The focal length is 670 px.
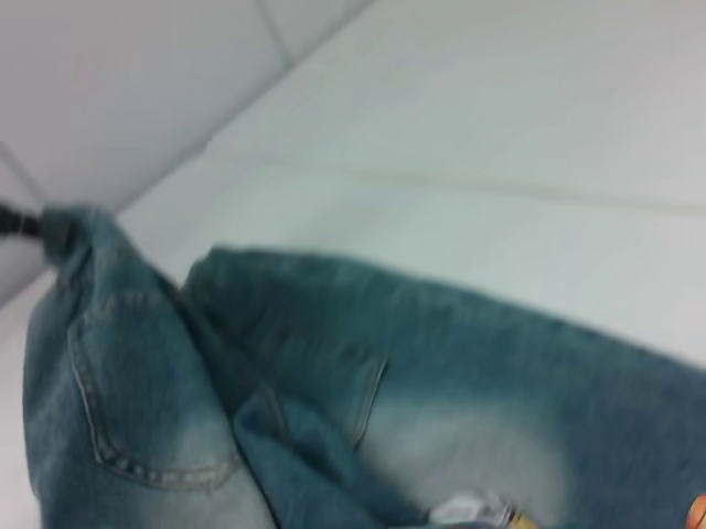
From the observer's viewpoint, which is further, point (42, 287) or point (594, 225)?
point (42, 287)

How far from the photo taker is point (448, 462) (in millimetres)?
352

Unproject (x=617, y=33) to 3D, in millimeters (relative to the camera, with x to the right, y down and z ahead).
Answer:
(241, -218, 631)

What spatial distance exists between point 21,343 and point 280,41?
1.782 feet

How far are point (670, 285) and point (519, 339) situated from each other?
0.09m

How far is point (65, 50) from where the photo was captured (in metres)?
0.80

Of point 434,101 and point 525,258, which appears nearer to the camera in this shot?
point 525,258

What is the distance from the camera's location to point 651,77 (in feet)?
1.81

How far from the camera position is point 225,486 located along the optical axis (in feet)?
1.18

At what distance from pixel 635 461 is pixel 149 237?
1.987ft

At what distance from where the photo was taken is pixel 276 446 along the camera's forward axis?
37.0 centimetres

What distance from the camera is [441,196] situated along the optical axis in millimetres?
563

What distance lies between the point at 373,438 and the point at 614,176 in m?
0.26

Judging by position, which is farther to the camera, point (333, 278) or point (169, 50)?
point (169, 50)

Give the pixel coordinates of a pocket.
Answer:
(145, 386)

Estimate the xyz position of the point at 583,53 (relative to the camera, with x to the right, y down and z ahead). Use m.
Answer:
(0.210, -0.201, 0.635)

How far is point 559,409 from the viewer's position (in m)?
0.35

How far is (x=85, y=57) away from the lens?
31.93 inches
